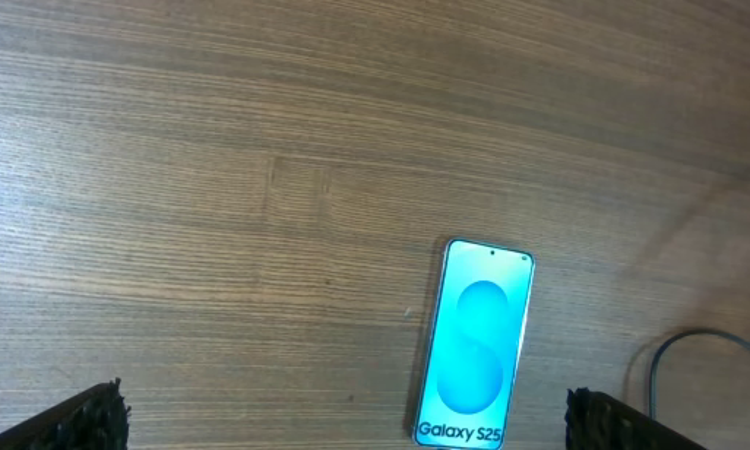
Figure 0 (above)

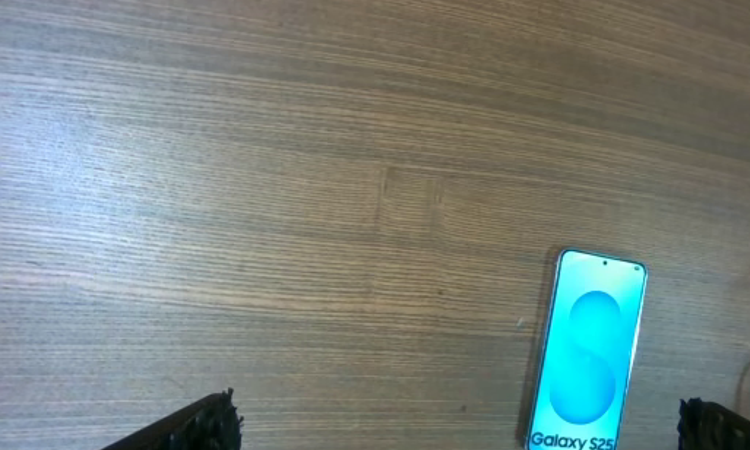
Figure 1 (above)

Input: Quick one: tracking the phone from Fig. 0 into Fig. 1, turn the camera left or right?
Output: Right
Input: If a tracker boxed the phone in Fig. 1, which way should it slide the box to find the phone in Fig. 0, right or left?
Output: Left
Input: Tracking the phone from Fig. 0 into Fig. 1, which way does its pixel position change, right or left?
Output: Right
